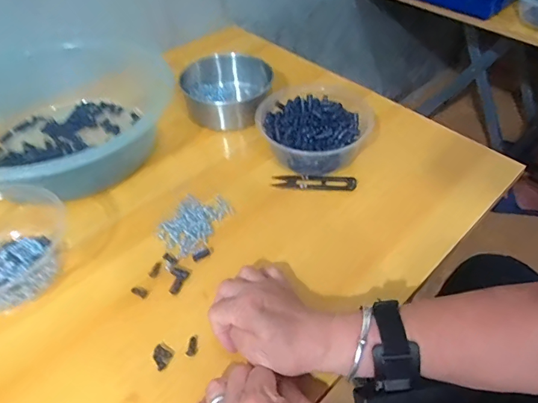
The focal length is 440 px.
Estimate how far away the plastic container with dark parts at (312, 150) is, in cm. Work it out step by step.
Edge pixels: (255, 122), (375, 122)
True size ≈ 15.5 cm
Apparent size = 375 − 255 = 120 px
Distance = focal length × true size ÷ apparent size = 440 × 15.5 ÷ 120 = 56.8 cm
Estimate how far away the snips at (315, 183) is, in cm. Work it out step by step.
Edge pixels: (273, 182), (357, 184)
True size ≈ 10.2 cm
Apparent size = √((357 − 273)² + (184 − 182)²) = 84 px
Distance = focal length × true size ÷ apparent size = 440 × 10.2 ÷ 84 = 53.4 cm
